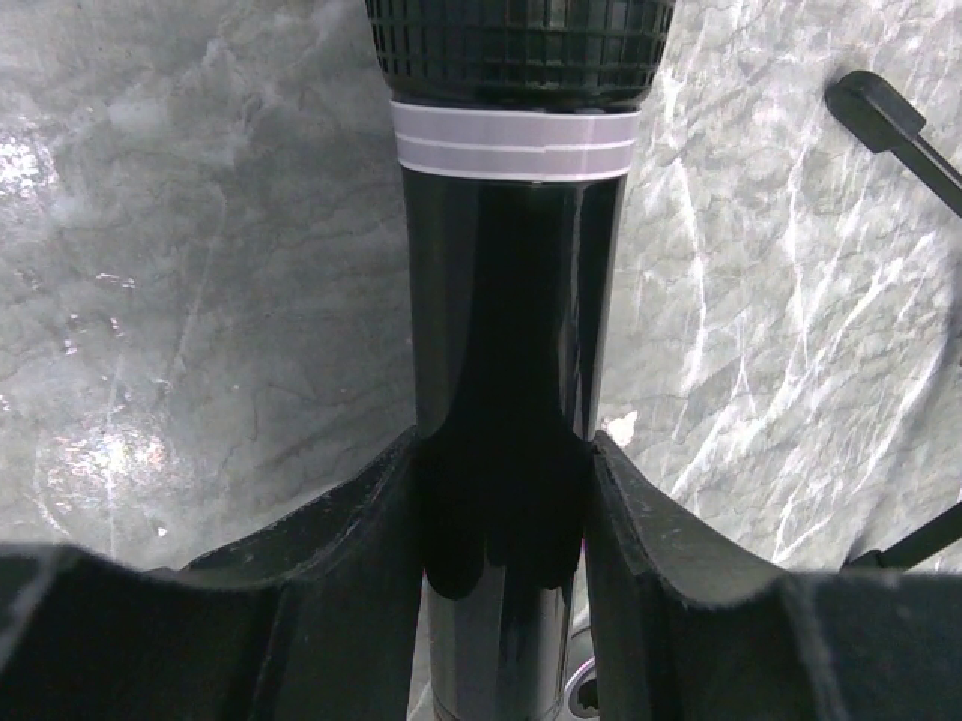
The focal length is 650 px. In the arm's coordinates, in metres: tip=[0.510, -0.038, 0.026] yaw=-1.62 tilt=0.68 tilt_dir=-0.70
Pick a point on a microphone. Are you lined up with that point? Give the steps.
Microphone: pixel (519, 75)
Where the gripper would land if lowered vertically: (491, 420)
Gap right in the image ≈ -0.015 m (measured in the arm's xy plane; from this camera angle, the point appears right of the landing spot)
Gap up in the image ≈ 0.074 m
Image right, in the arm's axes = (cos(yaw), sin(yaw)) = (cos(-1.62), sin(-1.62)) = (-0.049, -0.999)
Image up, in the arm's axes = (-sin(yaw), cos(yaw)) = (0.999, -0.049)
Move = gap right × image right + gap up × image up = -0.015 × (-0.049, -0.999) + 0.074 × (0.999, -0.049) = (0.075, 0.011) m
Target = tip + move = (0.510, -0.038) + (0.075, 0.011) = (0.585, -0.027) m
Distance to move = √(0.075² + 0.011²) = 0.076 m
Lined up (within 0.02 m)? 0.076 ≥ 0.02, so no
